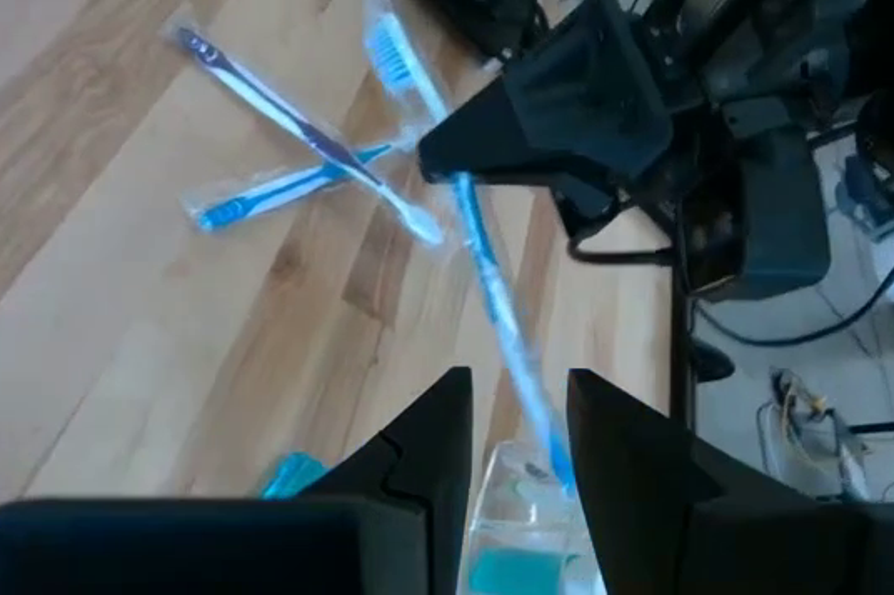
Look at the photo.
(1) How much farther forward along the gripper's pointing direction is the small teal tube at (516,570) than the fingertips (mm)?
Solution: Roughly 132 millimetres
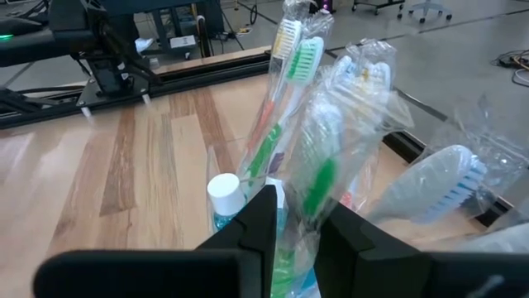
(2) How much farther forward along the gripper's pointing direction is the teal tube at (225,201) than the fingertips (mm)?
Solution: Roughly 59 millimetres
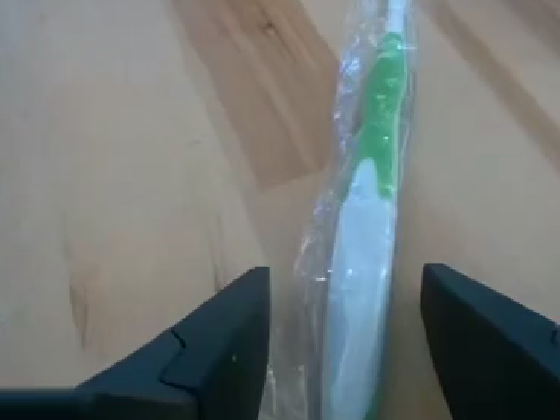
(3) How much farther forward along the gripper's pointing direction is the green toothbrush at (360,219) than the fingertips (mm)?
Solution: Roughly 7 millimetres
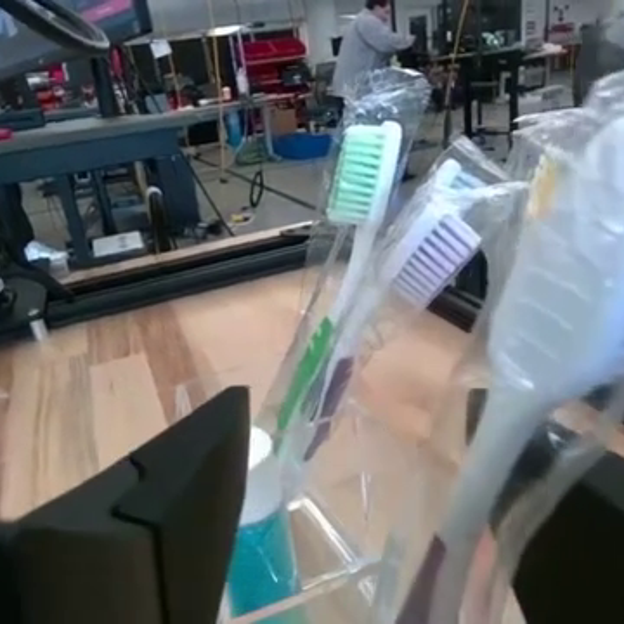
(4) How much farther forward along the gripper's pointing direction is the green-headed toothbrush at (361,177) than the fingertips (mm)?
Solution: Roughly 67 millimetres
